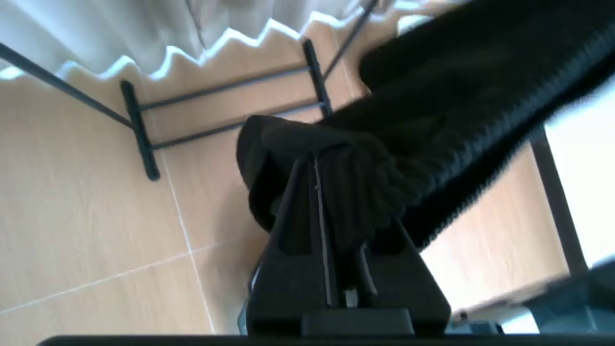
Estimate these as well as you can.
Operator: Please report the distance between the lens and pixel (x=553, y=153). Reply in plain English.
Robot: The distance from the camera to pixel (x=553, y=153) is 145.9 cm.
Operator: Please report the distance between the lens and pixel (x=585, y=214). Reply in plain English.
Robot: The distance from the camera to pixel (x=585, y=214) is 139.7 cm.
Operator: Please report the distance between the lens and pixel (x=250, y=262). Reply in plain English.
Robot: The distance from the camera to pixel (x=250, y=262) is 125.1 cm.
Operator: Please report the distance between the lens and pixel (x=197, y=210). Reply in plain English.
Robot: The distance from the camera to pixel (x=197, y=210) is 124.7 cm.
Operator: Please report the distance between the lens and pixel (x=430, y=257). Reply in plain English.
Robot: The distance from the camera to pixel (x=430, y=257) is 138.3 cm.
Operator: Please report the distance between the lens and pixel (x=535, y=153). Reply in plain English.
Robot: The distance from the camera to pixel (x=535, y=153) is 152.3 cm.
